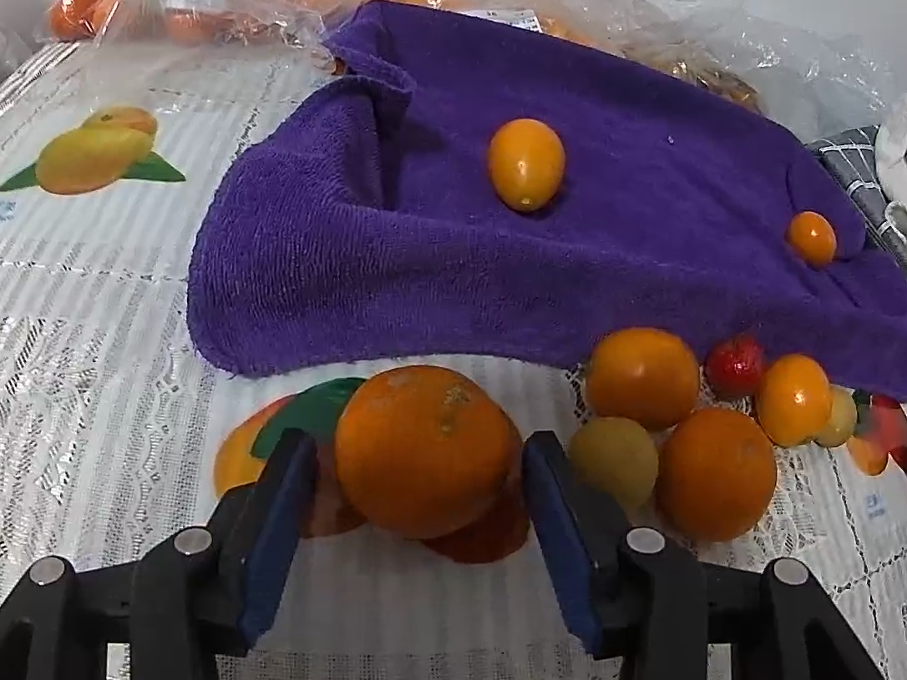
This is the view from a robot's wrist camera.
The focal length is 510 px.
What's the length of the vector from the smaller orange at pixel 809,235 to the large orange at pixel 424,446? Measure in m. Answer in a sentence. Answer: Measured in 3D, the distance from the smaller orange at pixel 809,235 to the large orange at pixel 424,446 is 0.258 meters.
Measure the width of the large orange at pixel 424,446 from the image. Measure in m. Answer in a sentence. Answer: A gripper closing on the large orange at pixel 424,446 needs an opening of about 0.038 meters.
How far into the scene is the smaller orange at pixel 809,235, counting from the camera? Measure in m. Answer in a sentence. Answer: From the viewpoint of this photo, the smaller orange at pixel 809,235 is 0.223 meters away.
